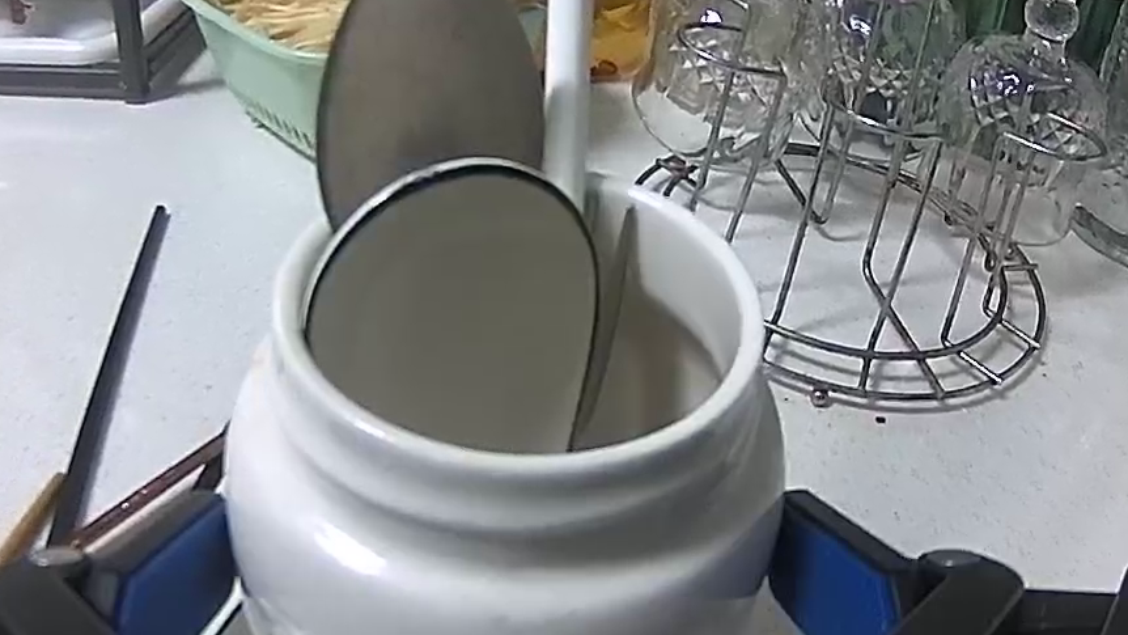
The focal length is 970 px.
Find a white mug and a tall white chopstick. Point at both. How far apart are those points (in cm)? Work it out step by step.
White mug: pixel (441, 604), depth ≈ 9.5 cm
Tall white chopstick: pixel (564, 126), depth ≈ 12.8 cm
Gap across the image ≈ 5.5 cm
Depth gap = 12.8 - 9.5 = 3.3 cm
Straight-line distance = √(gap across the image² + depth gap²) = √(5.5² + 3.3²) = 6.4 cm
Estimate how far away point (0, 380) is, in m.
0.281
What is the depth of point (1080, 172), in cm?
31.2
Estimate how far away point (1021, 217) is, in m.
0.331
